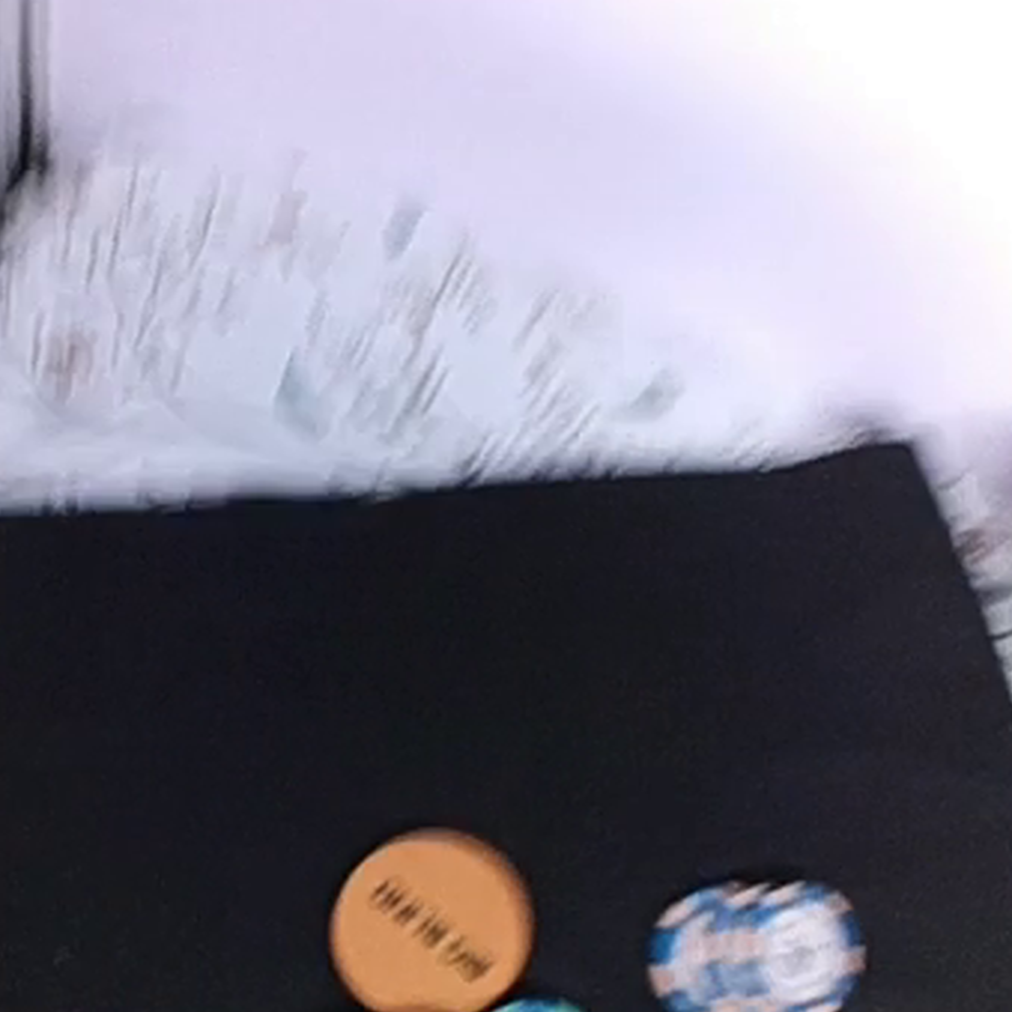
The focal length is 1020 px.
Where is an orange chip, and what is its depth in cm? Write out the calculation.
Position in the image: (434, 909)
Endpoints: (332, 925), (529, 925)
Span in pixels = 529 - 332 = 197 px
Physical span ≈ 5.1 cm
Depth = focal length · physical span / span in pixels = 1020 · 5.1 / 197 = 26.4 cm
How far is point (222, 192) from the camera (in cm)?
32.3
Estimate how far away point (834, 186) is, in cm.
29.1
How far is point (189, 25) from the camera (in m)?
0.282
